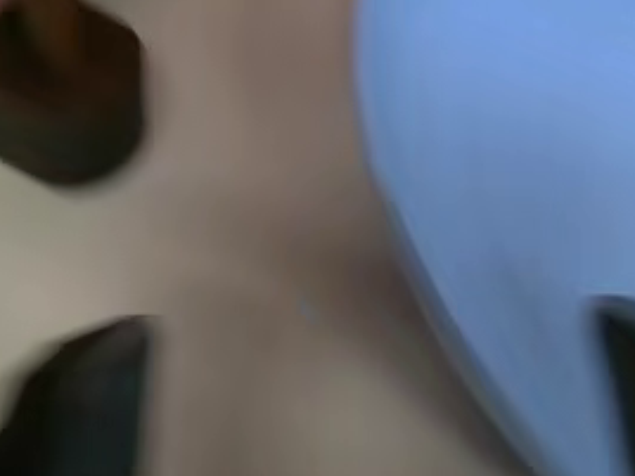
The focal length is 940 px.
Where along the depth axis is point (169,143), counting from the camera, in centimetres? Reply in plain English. Along the camera's viewing axis, point (169,143) is 16.6 centimetres out.
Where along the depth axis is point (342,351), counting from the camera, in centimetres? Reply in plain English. Along the camera's viewing axis, point (342,351) is 14.5 centimetres out.
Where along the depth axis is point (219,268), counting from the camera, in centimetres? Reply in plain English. Along the camera's viewing axis, point (219,268) is 15.3 centimetres out.
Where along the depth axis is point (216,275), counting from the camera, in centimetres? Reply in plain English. Along the camera's viewing axis, point (216,275) is 15.2 centimetres out.
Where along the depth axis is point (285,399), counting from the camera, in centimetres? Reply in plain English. Along the camera's viewing axis, point (285,399) is 13.9 centimetres out.
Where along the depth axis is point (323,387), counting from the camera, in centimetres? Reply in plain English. Along the camera's viewing axis, point (323,387) is 14.1 centimetres out.
